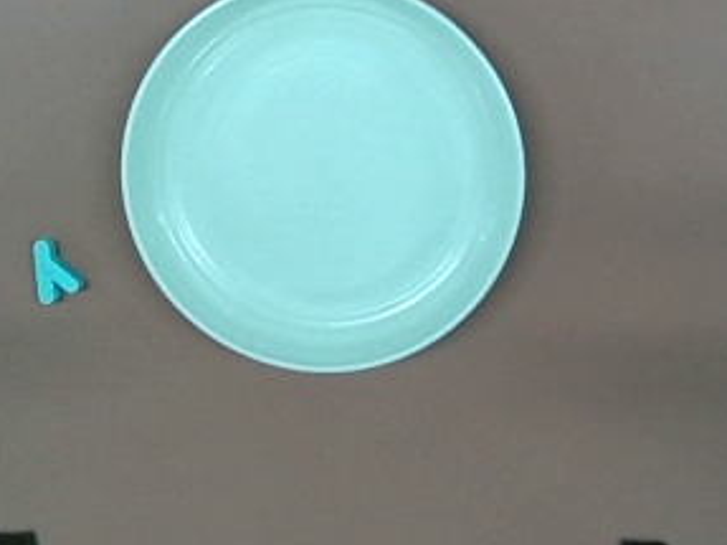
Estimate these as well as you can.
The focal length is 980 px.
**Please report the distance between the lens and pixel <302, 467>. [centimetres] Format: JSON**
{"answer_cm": 55.3}

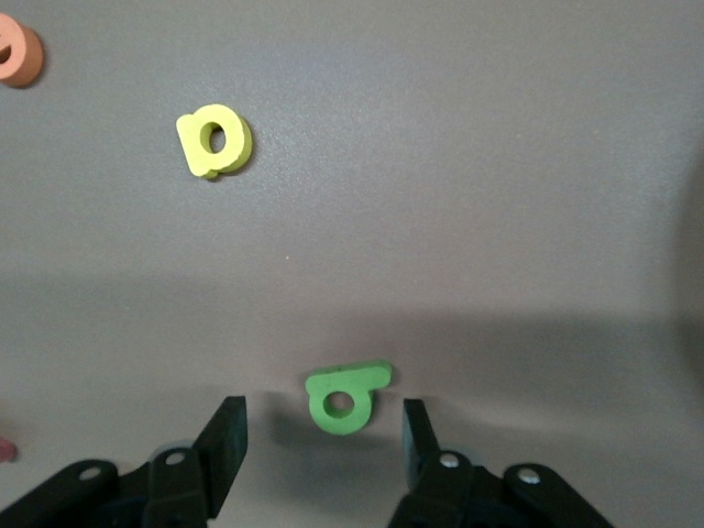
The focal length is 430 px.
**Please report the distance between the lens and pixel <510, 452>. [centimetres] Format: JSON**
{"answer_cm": 15.9}

